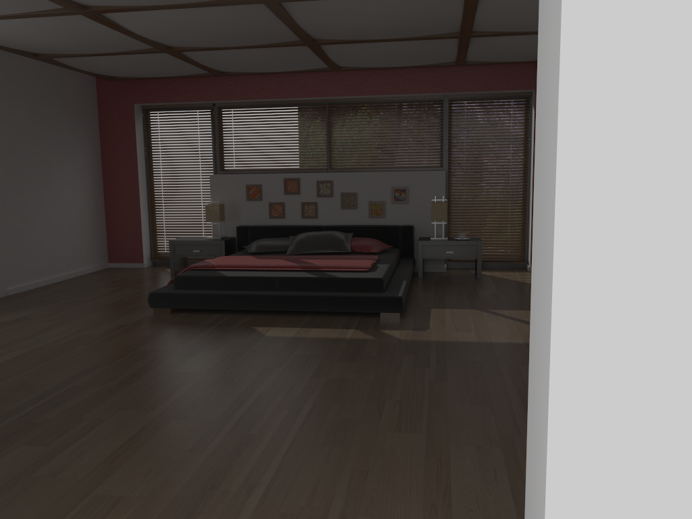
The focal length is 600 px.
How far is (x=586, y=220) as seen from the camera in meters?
0.84

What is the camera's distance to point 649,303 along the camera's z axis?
85 centimetres

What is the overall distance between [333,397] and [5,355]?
2.35 m

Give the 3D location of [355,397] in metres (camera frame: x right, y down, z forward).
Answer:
(0.05, 0.72, 3.14)

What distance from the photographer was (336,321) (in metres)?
4.80

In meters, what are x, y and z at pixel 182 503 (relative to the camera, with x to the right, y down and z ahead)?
(-0.58, 0.87, 2.13)

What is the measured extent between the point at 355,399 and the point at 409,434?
488 millimetres

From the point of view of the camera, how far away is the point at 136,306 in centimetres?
548

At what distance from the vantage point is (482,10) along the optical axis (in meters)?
4.48

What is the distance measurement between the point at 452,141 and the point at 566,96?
6596 mm

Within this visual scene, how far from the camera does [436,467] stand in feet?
7.76

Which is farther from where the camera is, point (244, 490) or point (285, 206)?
point (285, 206)

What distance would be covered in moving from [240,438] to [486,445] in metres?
1.08

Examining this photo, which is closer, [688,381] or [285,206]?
[688,381]

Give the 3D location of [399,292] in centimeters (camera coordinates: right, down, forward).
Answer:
(45, 27, 499)

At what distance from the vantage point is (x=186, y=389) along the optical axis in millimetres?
3291

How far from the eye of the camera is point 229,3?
4.19 m

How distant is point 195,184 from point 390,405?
18.1 ft

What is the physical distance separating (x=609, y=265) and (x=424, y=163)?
660 cm

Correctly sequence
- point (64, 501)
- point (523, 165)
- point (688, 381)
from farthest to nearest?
1. point (523, 165)
2. point (64, 501)
3. point (688, 381)

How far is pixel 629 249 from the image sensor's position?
2.76 ft

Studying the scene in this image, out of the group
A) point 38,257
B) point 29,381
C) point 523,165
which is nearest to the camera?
point 29,381
